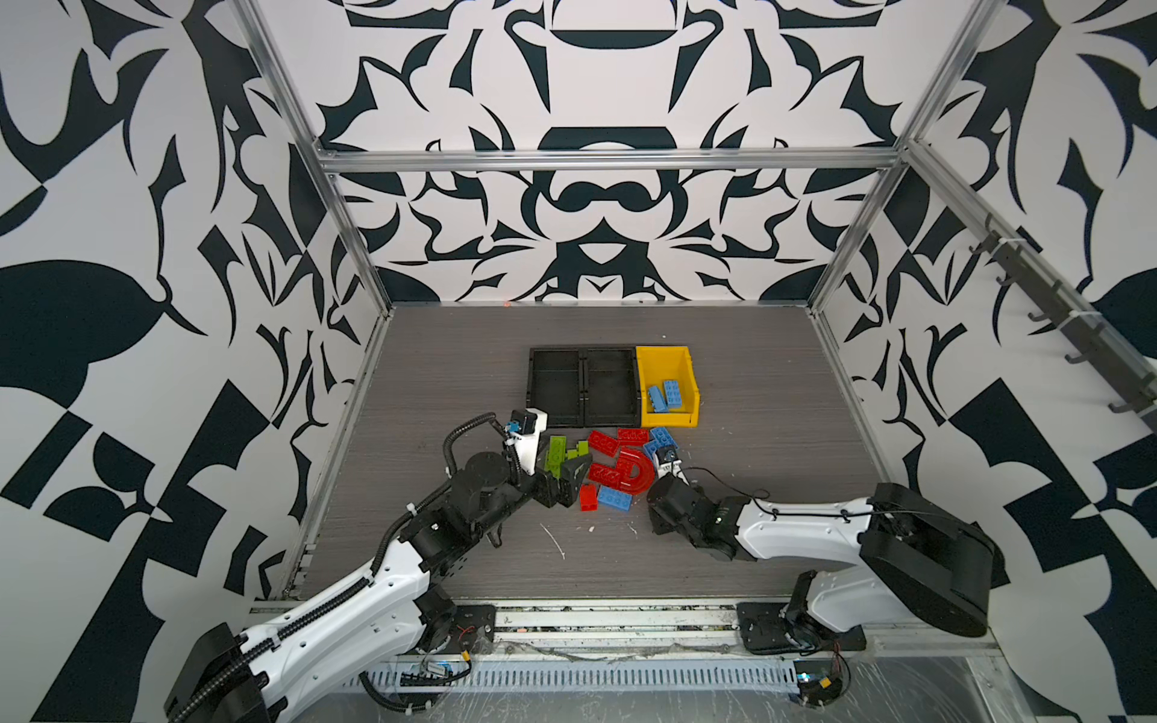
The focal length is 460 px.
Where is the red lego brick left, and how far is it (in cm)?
(598, 441), 95.7 cm
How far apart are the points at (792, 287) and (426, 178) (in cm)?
96.9
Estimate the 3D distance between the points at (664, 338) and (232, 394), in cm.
90.2
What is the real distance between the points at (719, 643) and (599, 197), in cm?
90.5
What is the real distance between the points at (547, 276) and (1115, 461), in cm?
105.6
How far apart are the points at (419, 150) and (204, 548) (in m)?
0.794
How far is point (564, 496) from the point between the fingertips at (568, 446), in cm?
10.2
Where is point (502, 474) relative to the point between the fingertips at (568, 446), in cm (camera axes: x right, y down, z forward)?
-7.9, -0.2, -18.2
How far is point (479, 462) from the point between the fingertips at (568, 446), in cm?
20.6
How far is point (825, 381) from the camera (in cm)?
111.8
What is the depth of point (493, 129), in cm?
91.7
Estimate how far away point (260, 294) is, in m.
0.812
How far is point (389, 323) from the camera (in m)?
1.232
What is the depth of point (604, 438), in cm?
96.7
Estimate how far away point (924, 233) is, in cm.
90.4
